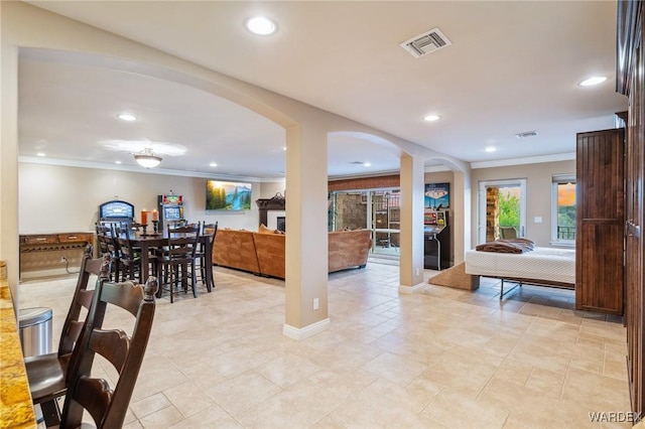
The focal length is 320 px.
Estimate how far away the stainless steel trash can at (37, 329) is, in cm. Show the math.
Edge pixels: (35, 307), (35, 356)
Physical size ≈ 30.8 cm
Size in the image = 356 − 307 = 49 px
Distance from the camera = focal length × physical size / size in the image = 320 × 30.8 / 49 = 201.1 cm
